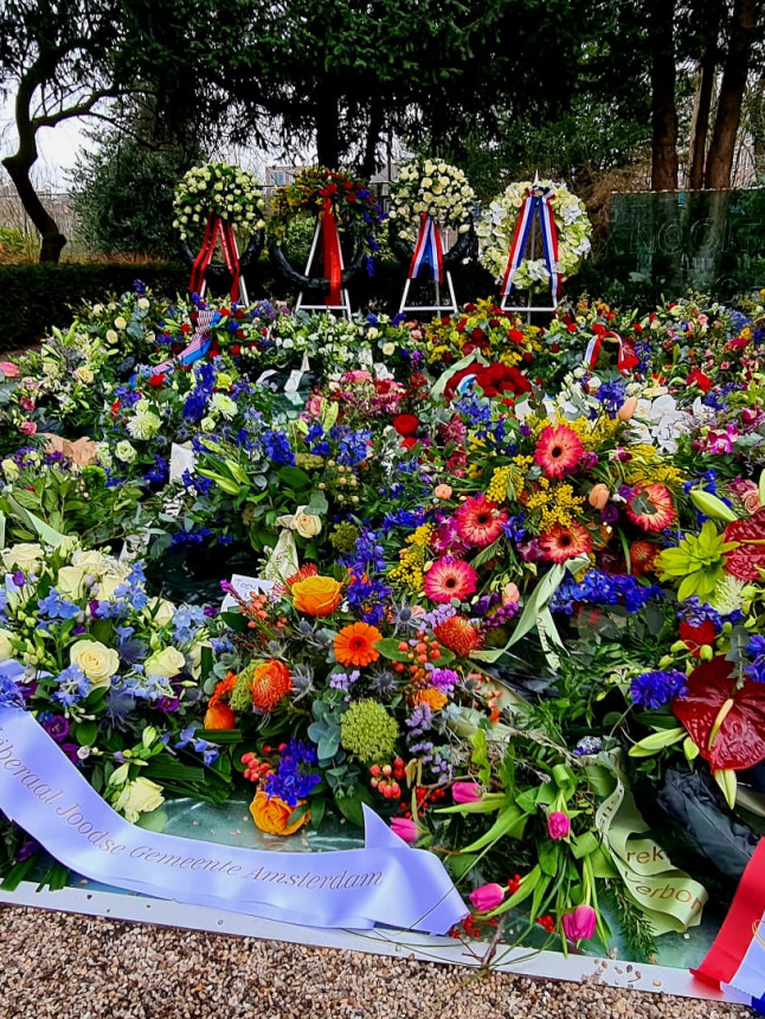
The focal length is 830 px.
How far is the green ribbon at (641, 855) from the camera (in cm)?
158.6
